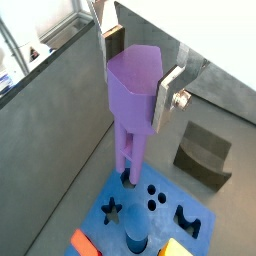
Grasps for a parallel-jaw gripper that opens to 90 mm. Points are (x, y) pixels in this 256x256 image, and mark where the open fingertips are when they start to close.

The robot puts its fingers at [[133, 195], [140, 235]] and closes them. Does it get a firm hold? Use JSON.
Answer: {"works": false, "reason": "finger_hits_object"}

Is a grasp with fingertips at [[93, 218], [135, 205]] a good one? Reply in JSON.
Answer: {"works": false, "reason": "finger_hits_object"}

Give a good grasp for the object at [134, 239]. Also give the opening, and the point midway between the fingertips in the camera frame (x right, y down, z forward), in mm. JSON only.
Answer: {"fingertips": [[118, 224], [155, 231]], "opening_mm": 60, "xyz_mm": [19, 122, 256]}

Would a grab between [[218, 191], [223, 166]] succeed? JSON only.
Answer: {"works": false, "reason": "off_balance"}

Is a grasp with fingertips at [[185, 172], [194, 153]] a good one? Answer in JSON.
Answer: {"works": true}

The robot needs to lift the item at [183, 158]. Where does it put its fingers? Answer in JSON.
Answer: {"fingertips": [[198, 183], [205, 162]]}

